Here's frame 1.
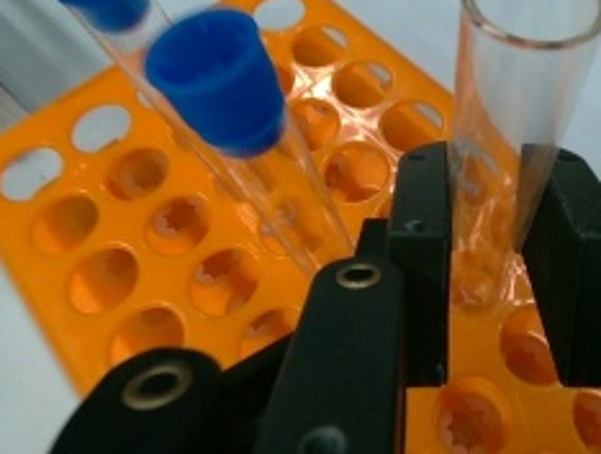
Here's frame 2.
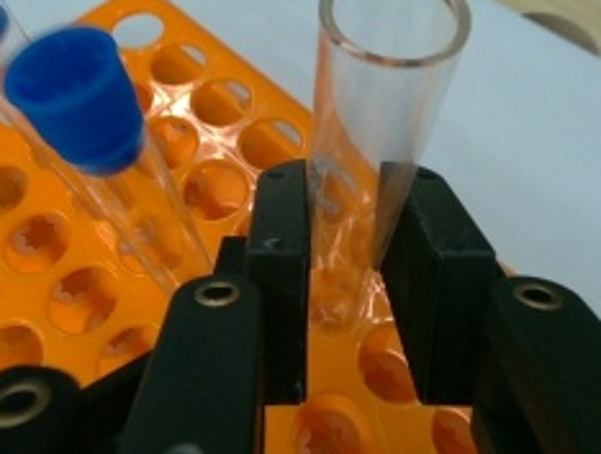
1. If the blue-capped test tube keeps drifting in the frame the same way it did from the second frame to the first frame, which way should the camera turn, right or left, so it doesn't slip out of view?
right
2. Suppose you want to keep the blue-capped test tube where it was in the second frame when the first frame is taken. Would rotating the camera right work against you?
no
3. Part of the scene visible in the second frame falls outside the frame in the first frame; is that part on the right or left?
right
